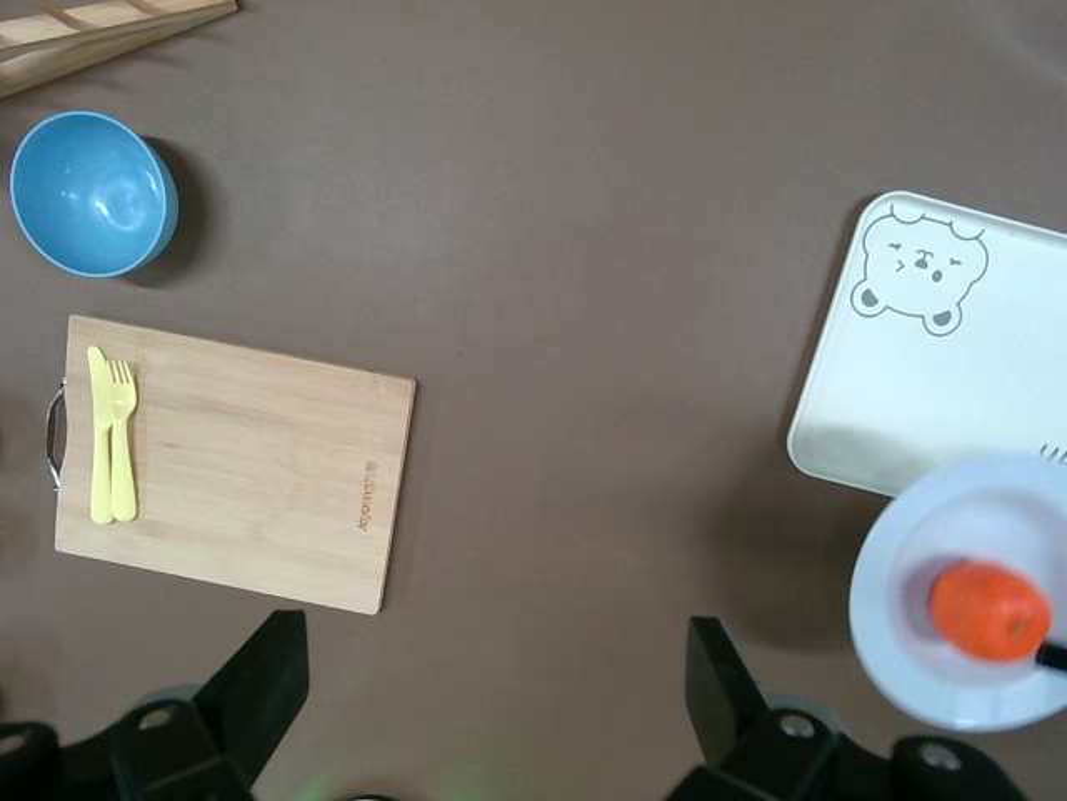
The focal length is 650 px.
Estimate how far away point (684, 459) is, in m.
0.617
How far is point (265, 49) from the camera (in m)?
0.569
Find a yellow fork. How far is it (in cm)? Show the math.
Position in the image: (124, 391)
Edge pixels: (122, 361), (125, 521)
Span in pixels = sqrt((125 - 122)^2 + (521 - 361)^2) = 160 px
Actual span: about 15.6 cm
Distance = focal length * actual span / span in pixels = 650 * 15.6 / 160 = 63.4 cm
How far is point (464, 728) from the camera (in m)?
0.669
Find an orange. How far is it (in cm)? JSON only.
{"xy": [1002, 624], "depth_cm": 46.1}
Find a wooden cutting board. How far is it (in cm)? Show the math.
Position in the image: (269, 454)
Edge pixels: (66, 434), (397, 498)
Span in pixels = sqrt((397 - 66)^2 + (498 - 434)^2) = 337 px
Actual span: about 32.8 cm
Distance = focal length * actual span / span in pixels = 650 * 32.8 / 337 = 63.3 cm
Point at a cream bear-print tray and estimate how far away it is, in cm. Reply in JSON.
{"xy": [939, 367], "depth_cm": 59.2}
